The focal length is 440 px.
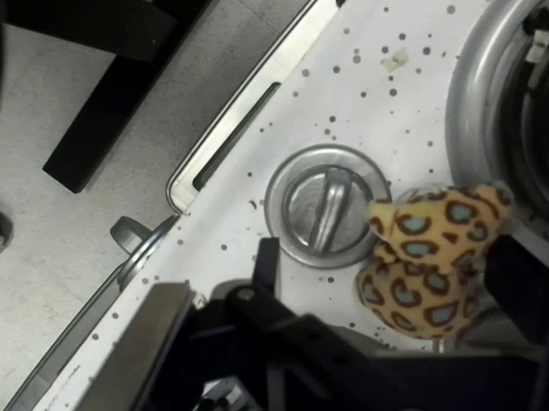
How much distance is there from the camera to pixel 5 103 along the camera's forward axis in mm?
793

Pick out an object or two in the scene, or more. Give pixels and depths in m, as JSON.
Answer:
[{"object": "plushie", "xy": [426, 265], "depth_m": 0.148}, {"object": "metal knob", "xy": [327, 206], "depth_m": 0.181}]

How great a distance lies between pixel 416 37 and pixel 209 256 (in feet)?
0.416

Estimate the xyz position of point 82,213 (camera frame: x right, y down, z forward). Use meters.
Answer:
(-0.346, 0.014, 0.825)

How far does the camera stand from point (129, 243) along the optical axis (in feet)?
0.817

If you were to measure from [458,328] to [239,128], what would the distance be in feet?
0.687

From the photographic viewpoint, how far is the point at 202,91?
2.475 feet

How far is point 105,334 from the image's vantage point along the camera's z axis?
213 mm

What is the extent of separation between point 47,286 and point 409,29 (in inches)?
34.55

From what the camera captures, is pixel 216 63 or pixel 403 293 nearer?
pixel 403 293

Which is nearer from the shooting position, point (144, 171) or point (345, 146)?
point (345, 146)

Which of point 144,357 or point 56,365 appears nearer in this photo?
point 144,357

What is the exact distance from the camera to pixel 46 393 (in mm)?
224

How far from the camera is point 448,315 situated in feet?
0.491

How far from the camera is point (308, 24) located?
29.9 centimetres

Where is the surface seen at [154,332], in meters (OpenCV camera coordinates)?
(-0.026, 0.028, 0.100)

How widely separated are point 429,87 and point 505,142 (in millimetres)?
37

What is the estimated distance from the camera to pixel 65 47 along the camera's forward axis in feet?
2.503
